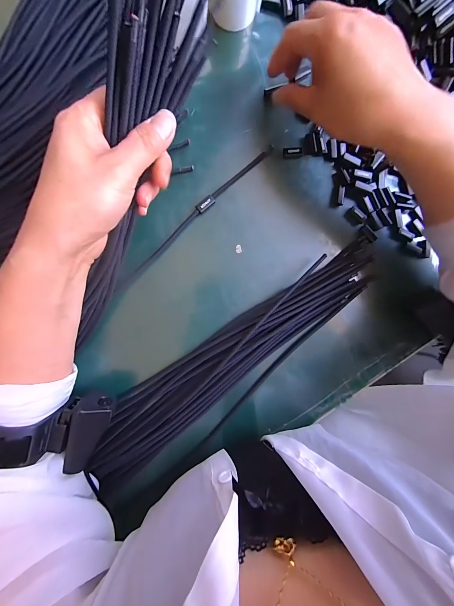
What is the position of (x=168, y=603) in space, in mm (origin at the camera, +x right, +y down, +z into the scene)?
(-34, 174, 151)

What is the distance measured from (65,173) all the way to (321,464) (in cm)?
26.5

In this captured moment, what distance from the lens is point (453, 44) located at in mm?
242

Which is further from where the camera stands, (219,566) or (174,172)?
(174,172)

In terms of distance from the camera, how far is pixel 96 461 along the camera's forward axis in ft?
0.818

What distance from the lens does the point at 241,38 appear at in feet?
0.898

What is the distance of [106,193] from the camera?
15.7cm

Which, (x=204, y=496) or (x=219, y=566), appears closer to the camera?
(x=219, y=566)

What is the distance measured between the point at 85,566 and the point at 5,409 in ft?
0.392

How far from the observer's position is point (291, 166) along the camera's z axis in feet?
0.893

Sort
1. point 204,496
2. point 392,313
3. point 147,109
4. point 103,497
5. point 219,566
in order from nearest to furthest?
point 219,566 < point 147,109 < point 204,496 < point 103,497 < point 392,313

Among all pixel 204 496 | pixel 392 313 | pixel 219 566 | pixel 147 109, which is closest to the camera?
pixel 219 566

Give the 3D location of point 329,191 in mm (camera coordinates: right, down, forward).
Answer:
(108, -116, 273)

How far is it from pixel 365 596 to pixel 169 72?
0.329m

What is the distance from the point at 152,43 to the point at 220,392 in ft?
0.894

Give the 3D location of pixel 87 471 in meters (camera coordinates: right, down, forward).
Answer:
(-0.131, 0.158, 0.245)

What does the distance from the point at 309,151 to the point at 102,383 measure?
1.070 ft

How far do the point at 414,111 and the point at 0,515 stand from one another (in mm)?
381

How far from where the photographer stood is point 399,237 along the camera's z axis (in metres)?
0.280

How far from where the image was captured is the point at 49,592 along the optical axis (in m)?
0.153

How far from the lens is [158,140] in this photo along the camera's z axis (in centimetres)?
17.2

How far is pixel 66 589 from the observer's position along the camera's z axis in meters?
0.160

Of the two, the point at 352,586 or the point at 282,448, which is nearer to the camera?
the point at 352,586
